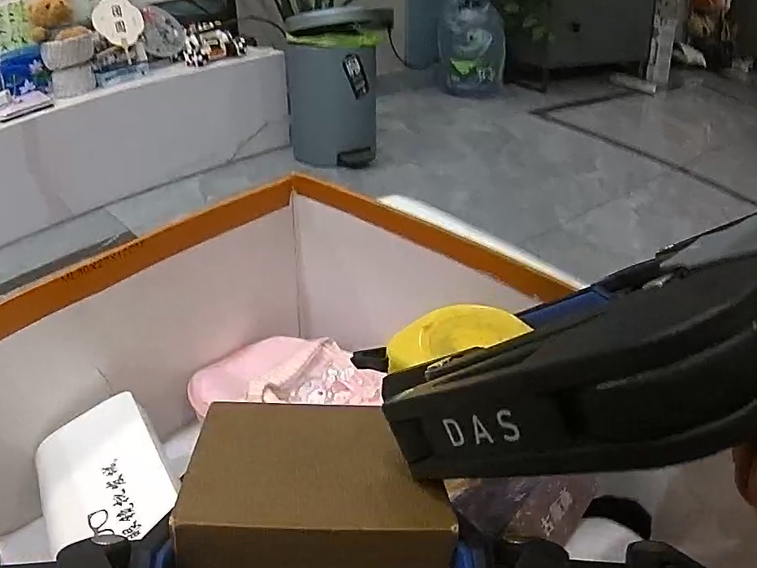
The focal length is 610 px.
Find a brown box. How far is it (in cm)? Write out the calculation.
Location: (312, 553)
Edges: (173, 531), (455, 540)
Span in the image = sqrt((455 - 173)^2 + (540 - 531)^2) = 282 px
True span: about 5.4 cm
Distance from the camera = focal length * true span / span in the image = 610 * 5.4 / 282 = 11.7 cm
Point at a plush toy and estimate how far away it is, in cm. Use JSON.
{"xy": [50, 10], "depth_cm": 124.6}
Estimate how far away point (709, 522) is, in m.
0.197
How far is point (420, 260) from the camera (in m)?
0.260
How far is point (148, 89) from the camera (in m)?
1.387
